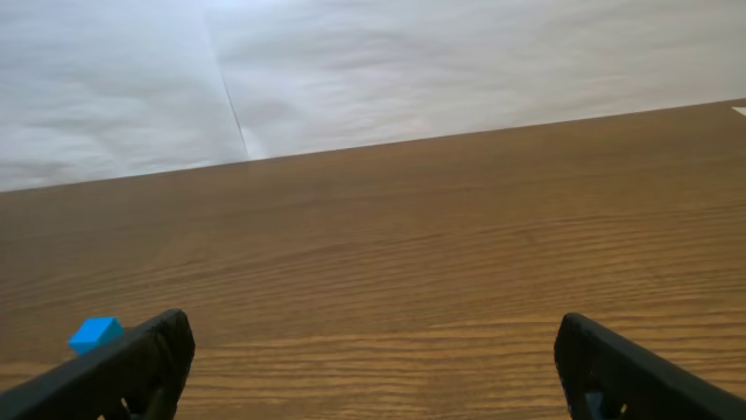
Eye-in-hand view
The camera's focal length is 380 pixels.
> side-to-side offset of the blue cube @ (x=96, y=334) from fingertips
Left by 9.2 in.
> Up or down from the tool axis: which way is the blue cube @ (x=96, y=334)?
Down.
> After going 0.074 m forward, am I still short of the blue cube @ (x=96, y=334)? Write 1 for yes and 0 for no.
1
